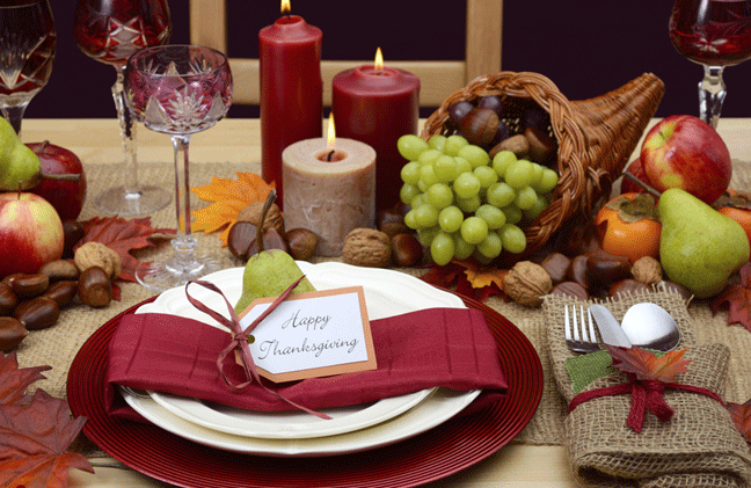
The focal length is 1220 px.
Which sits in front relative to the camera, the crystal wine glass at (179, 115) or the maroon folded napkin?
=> Between the maroon folded napkin and the crystal wine glass at (179, 115), the nearer to the camera turns out to be the maroon folded napkin.
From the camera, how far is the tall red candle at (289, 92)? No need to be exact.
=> Looking through the camera, the tall red candle at (289, 92) is about 107cm away.
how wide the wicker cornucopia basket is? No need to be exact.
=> The physical width of the wicker cornucopia basket comes out to 12cm.
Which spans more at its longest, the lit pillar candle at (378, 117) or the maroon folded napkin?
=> Of the lit pillar candle at (378, 117) and the maroon folded napkin, the one you would call bigger is the maroon folded napkin.
